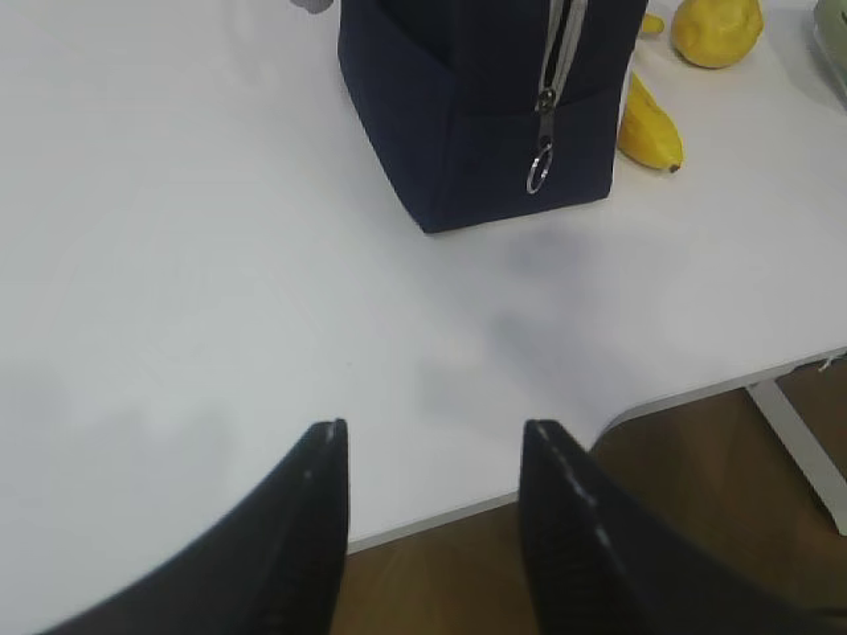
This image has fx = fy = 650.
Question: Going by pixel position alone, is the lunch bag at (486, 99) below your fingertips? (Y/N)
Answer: N.

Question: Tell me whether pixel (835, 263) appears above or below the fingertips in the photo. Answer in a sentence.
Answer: Pixel (835, 263) appears above the fingertips in the photo.

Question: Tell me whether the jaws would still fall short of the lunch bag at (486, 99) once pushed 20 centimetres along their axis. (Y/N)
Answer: Y

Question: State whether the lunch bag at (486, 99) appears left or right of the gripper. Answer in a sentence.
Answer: Relative to the gripper, the lunch bag at (486, 99) is on the right.

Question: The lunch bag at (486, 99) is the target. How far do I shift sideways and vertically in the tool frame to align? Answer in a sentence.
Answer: The in-plane displacement from the gripper axis to the lunch bag at (486, 99) amounts to 3.1 centimetres right and 4.5 centimetres up.

